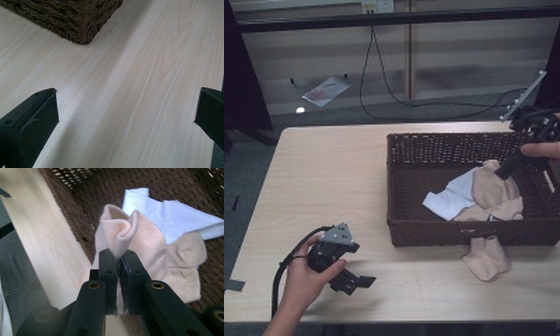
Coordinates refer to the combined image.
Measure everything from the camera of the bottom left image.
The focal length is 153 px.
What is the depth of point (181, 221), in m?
0.278
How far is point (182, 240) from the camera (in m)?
0.270
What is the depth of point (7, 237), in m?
0.488
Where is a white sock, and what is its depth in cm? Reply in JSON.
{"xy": [179, 215], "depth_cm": 27.9}
